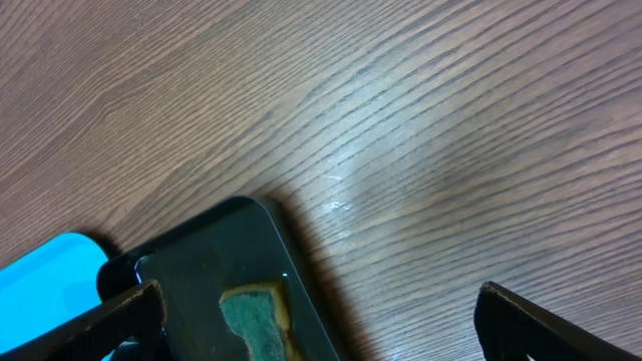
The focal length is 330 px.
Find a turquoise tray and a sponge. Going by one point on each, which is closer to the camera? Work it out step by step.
Turquoise tray: at (50, 271), depth ≈ 35.7 cm
Sponge: at (255, 321), depth ≈ 26.6 cm
Comparison: 26.6 < 35.7
Answer: sponge
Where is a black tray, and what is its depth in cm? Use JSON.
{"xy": [201, 262], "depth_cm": 30.0}
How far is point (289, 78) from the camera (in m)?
0.265
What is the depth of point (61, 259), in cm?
35.0
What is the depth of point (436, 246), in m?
0.249
